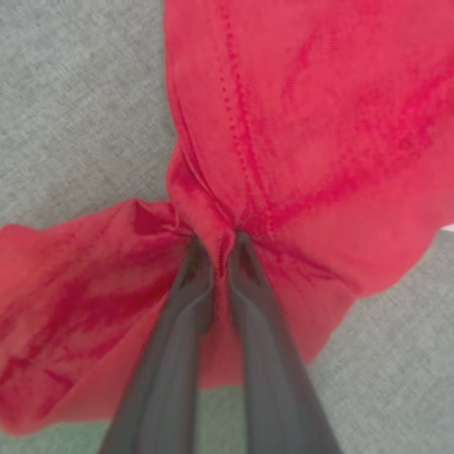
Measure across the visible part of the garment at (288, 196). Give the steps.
Physical span ≈ 10.6 cm
Edge pixels: (166, 46), (367, 294)
Span in pixels = √((367 - 166)² + (294 - 46)²) = 319 px
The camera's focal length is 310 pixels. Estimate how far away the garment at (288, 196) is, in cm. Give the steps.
Depth = focal length · physical span / span in pixels = 310 · 10.6 / 319 = 10.3 cm
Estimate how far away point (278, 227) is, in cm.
9.8
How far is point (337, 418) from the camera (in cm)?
10.9
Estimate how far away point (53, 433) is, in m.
0.09
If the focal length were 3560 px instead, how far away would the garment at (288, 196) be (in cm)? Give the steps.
Depth = focal length · physical span / span in pixels = 3560 · 10.6 / 319 = 118.3 cm
